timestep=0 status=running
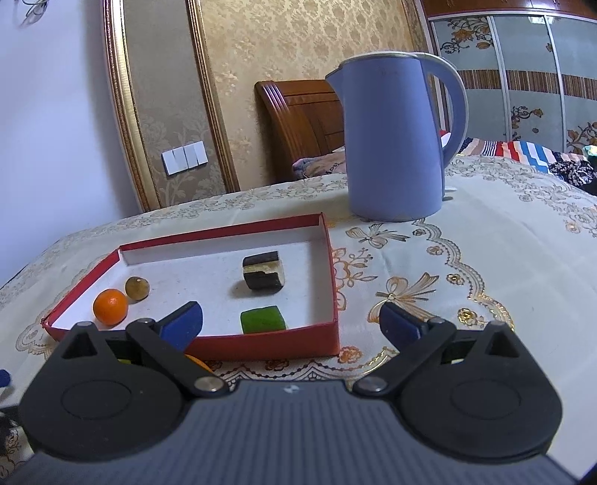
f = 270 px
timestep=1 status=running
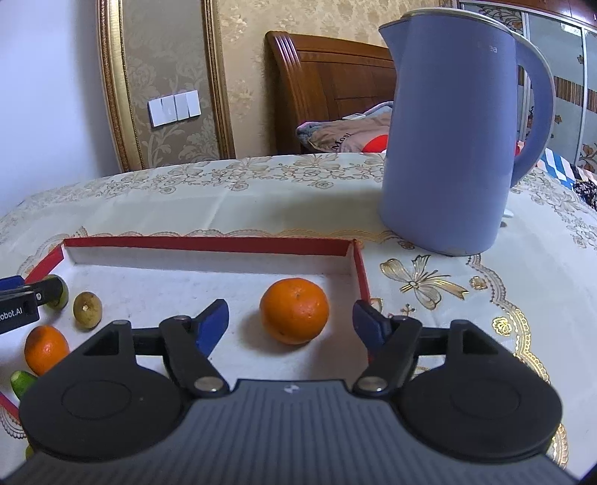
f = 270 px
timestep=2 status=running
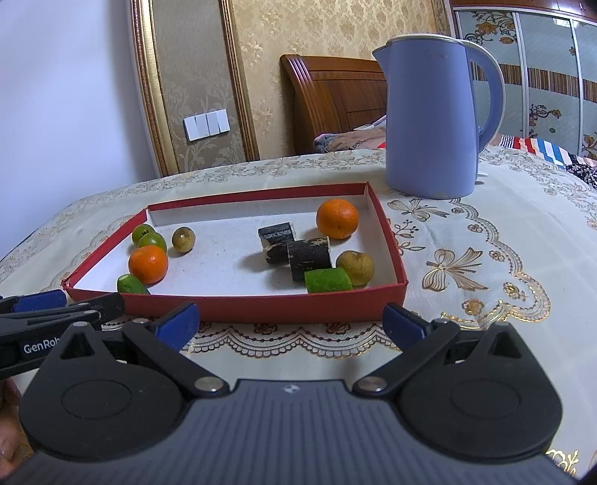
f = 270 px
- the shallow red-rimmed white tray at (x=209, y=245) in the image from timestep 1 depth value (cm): 23
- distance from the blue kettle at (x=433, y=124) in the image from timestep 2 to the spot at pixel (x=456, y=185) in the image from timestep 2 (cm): 9
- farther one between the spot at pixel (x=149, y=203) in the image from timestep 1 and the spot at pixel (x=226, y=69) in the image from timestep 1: spot at pixel (x=226, y=69) in the image from timestep 1
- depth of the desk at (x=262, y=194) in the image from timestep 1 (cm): 37
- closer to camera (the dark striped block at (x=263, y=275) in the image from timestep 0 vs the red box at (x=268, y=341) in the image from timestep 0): red box
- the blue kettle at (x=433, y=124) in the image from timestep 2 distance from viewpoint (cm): 31
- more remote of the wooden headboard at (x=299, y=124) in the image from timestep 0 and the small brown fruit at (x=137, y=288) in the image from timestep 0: wooden headboard
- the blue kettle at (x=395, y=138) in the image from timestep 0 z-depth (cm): 33
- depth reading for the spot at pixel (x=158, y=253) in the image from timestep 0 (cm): 37
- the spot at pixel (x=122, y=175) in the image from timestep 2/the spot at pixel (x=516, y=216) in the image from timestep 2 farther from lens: spot at pixel (x=122, y=175) in the image from timestep 2
